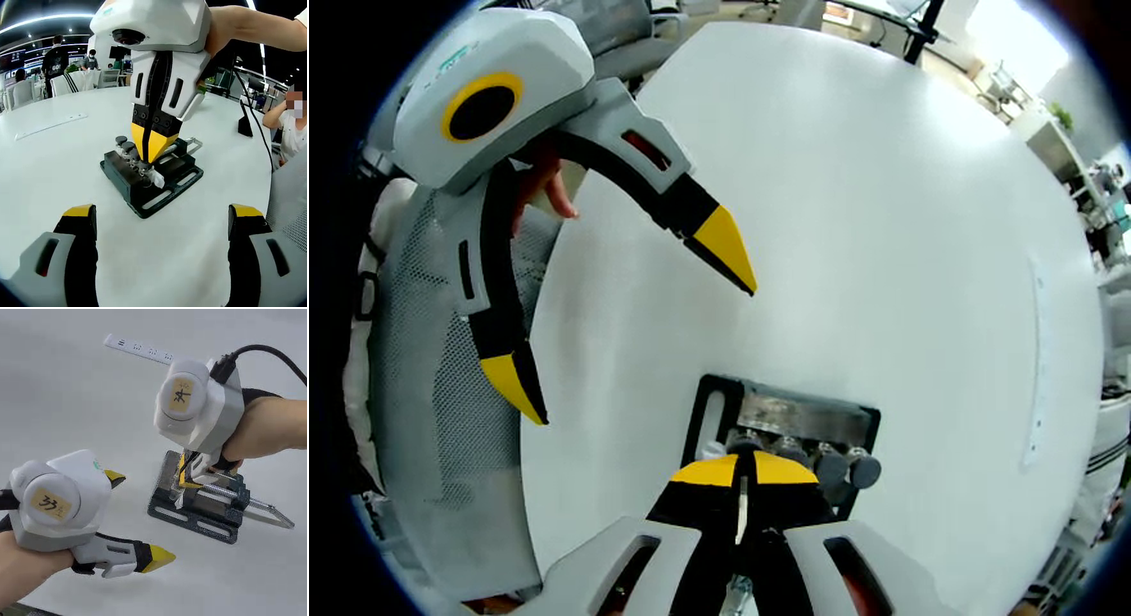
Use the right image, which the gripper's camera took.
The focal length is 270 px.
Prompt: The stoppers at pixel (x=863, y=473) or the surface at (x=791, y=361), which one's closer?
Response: The stoppers at pixel (x=863, y=473).

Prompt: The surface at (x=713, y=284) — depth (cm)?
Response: 20.2 cm.

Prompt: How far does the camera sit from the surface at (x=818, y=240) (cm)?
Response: 20.7 cm.

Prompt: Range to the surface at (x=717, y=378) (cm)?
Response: 18.6 cm.

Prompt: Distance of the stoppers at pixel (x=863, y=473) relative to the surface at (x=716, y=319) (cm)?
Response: 14.2 cm.

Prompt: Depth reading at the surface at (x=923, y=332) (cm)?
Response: 19.5 cm.

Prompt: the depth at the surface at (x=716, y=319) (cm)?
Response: 19.8 cm.

